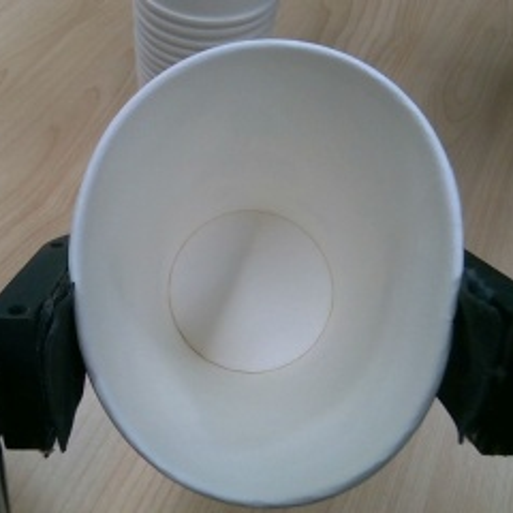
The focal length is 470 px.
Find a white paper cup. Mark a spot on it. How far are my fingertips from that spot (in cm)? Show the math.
Where the fingertips would meet: at (238, 287), depth: about 11.4 cm
White paper cup: at (266, 251), depth: about 13.5 cm
Ahead = object depth - fingertip depth = 13.5 - 11.4 = 2.1 cm
Right of the fingertips: about 1.0 cm
Down from the fingertips: about -0.9 cm
Total distance = sqrt(ahead^2 + right^2 + down^2) = sqrt(2.1^2 + 1.0^2 + (-0.9)^2) = 2.5 cm
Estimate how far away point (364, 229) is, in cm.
10.6
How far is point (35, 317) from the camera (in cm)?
7.0
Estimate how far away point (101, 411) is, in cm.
21.2
